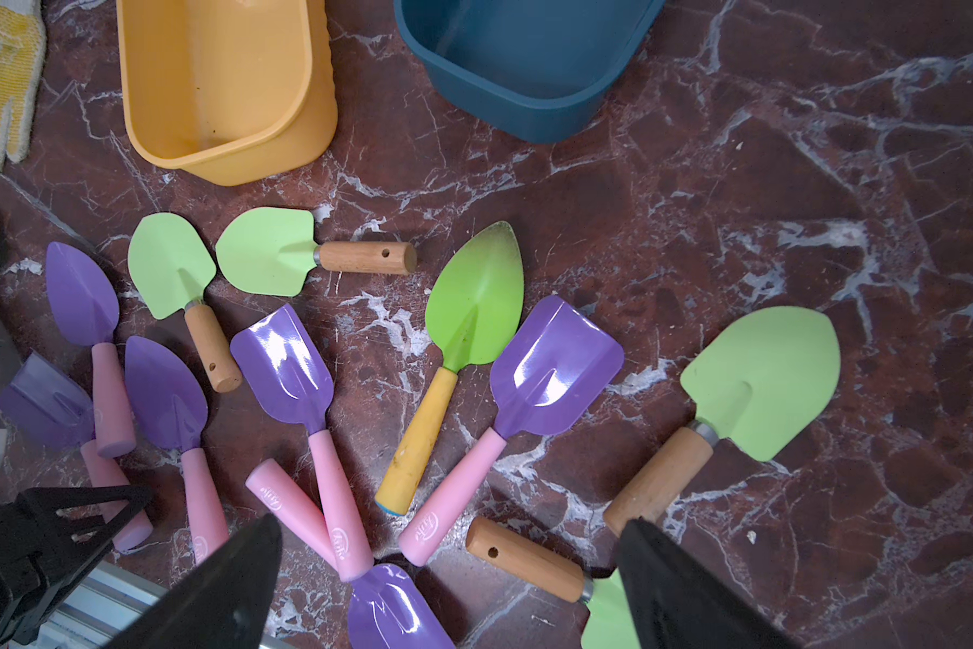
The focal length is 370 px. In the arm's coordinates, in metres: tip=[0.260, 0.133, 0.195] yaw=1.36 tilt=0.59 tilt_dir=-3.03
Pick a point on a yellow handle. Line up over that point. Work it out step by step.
Yellow handle: pixel (395, 494)
Where the gripper would land: (499, 424)
Error right in the image ≈ -0.070 m
Error up in the image ≈ -0.044 m
Image right, in the arm's axes = (cos(yaw), sin(yaw)) = (cos(1.36), sin(1.36)) = (0.209, 0.978)
Image up, in the arm's axes = (-sin(yaw), cos(yaw)) = (-0.978, 0.209)
Move = error right × image right + error up × image up = -0.070 × (0.209, 0.978) + (-0.044) × (-0.978, 0.209) = (0.028, -0.078) m
New position = tip + move = (0.260, 0.133) + (0.028, -0.078) = (0.288, 0.055) m
Length of the move = √(0.028² + (-0.078)²) = 0.083 m
Lined up to begin with (within 0.02 m)? 0.083 ≥ 0.02, so no
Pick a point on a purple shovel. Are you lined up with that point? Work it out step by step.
Purple shovel: pixel (557, 363)
Where the gripper would land: (499, 424)
Error right in the image ≈ 0.041 m
Error up in the image ≈ 0.042 m
Image right, in the arm's axes = (cos(yaw), sin(yaw)) = (cos(1.36), sin(1.36)) = (0.209, 0.978)
Image up, in the arm's axes = (-sin(yaw), cos(yaw)) = (-0.978, 0.209)
Move = error right × image right + error up × image up = 0.041 × (0.209, 0.978) + 0.042 × (-0.978, 0.209) = (-0.033, 0.049) m
New position = tip + move = (0.260, 0.133) + (-0.033, 0.049) = (0.227, 0.182) m
Length of the move = √((-0.033)² + 0.049²) = 0.059 m
Lined up (within 0.02 m)? 0.059 ≥ 0.02, so no
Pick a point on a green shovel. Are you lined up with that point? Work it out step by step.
Green shovel: pixel (759, 382)
Where the gripper would land: (499, 424)
Error right in the image ≈ 0.174 m
Error up in the image ≈ 0.031 m
Image right, in the arm's axes = (cos(yaw), sin(yaw)) = (cos(1.36), sin(1.36)) = (0.209, 0.978)
Image up, in the arm's axes = (-sin(yaw), cos(yaw)) = (-0.978, 0.209)
Move = error right × image right + error up × image up = 0.174 × (0.209, 0.978) + 0.031 × (-0.978, 0.209) = (0.006, 0.177) m
New position = tip + move = (0.260, 0.133) + (0.006, 0.177) = (0.266, 0.310) m
Length of the move = √(0.006² + 0.177²) = 0.177 m
Lined up (within 0.02 m)? 0.177 ≥ 0.02, so no
